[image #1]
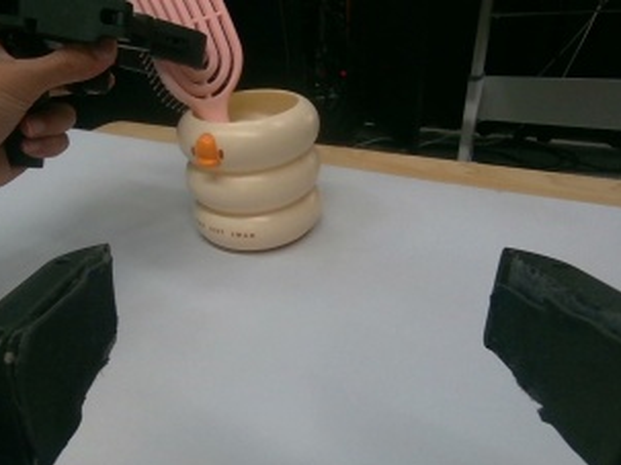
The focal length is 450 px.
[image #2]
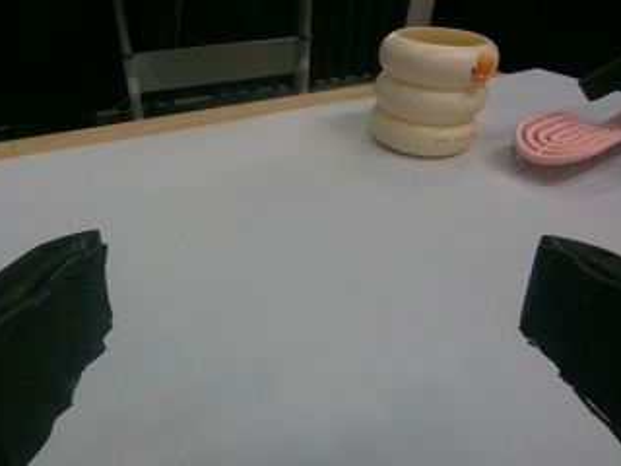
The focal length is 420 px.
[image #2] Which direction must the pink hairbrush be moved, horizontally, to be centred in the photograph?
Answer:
left
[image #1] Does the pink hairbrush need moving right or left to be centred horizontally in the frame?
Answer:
right
